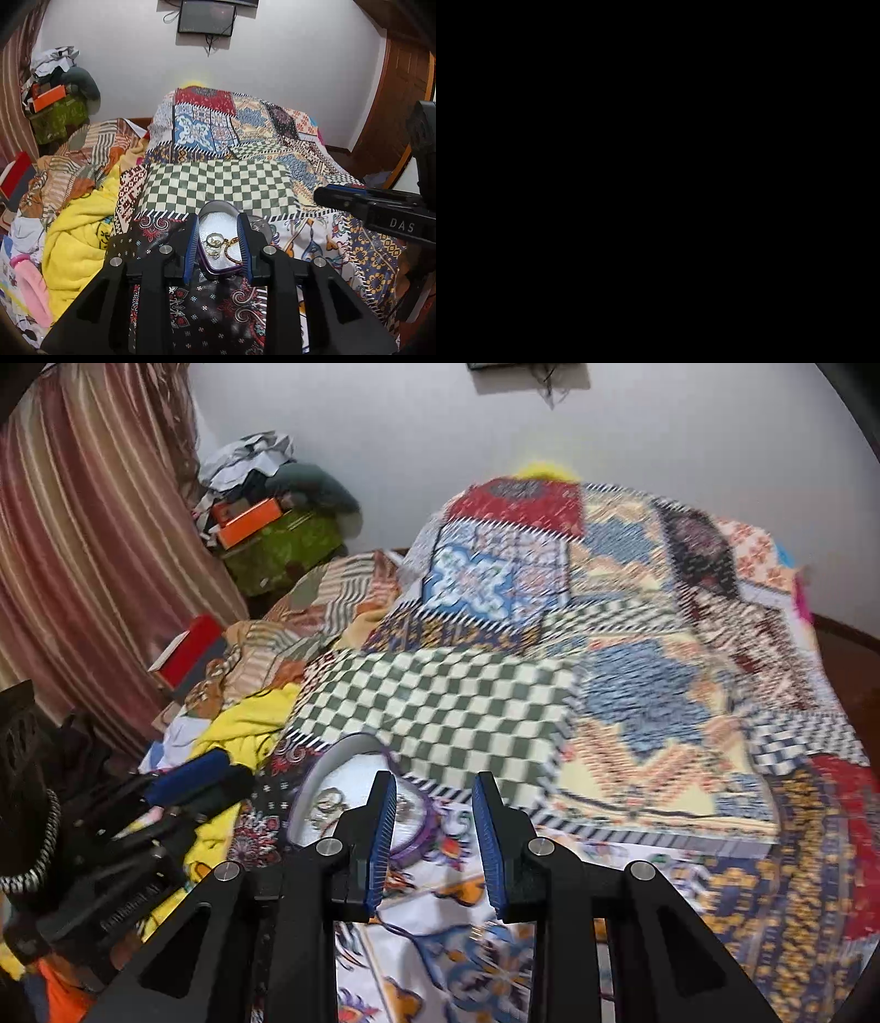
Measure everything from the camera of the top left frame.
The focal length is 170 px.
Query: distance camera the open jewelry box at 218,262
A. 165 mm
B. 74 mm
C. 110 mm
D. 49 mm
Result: A
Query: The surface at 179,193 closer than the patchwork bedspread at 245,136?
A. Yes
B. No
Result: A
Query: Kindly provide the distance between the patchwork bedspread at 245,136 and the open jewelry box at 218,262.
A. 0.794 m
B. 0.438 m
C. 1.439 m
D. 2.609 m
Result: B
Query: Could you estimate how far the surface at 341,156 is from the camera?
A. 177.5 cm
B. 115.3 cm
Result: A
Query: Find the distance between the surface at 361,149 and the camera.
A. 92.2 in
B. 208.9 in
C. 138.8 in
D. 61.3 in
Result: D
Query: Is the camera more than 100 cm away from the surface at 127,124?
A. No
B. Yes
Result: A
